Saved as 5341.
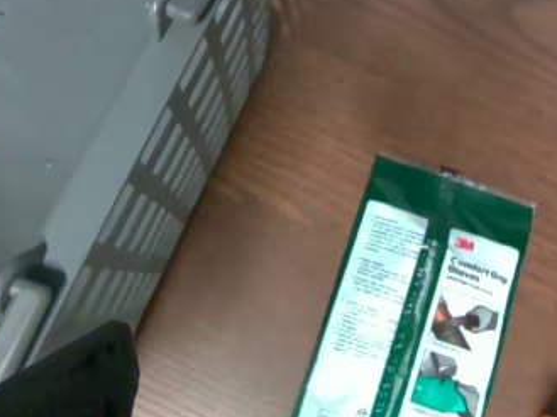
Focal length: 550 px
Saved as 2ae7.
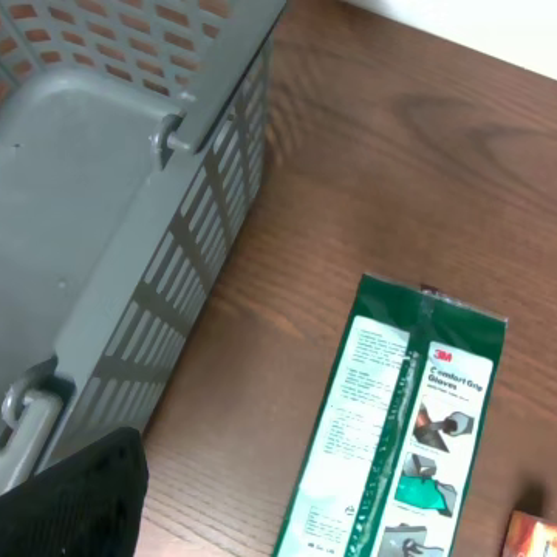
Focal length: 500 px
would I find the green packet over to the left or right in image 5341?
right

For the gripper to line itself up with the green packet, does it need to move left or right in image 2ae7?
right

